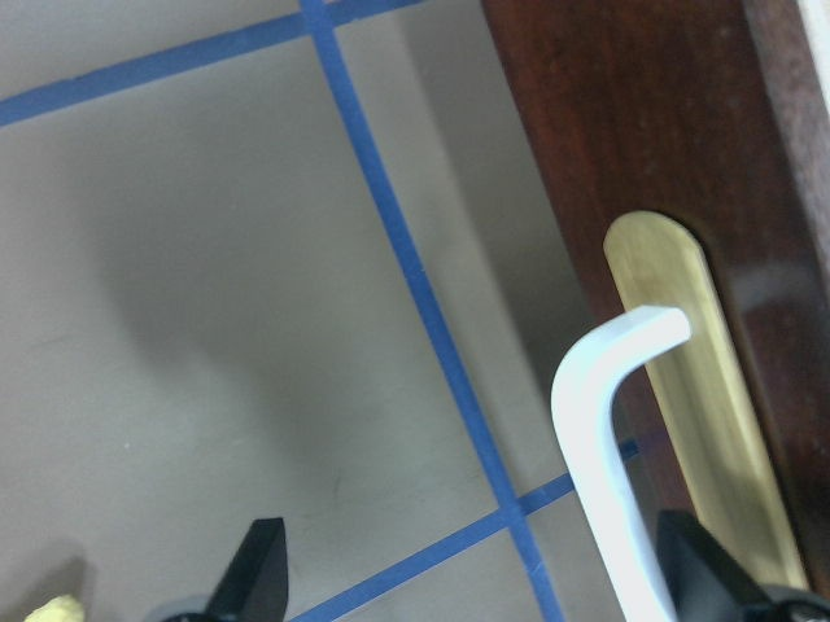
1. How far would my fingertips travel in a straight line to get to the white loop handle, in centimeters? A rough figure will do.
6cm
2. to reach the brass plate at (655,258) the gripper should move how much each direction in its frame
Answer in centimeters. A rough figure will do.
Right 4cm / up 7cm / back 1cm
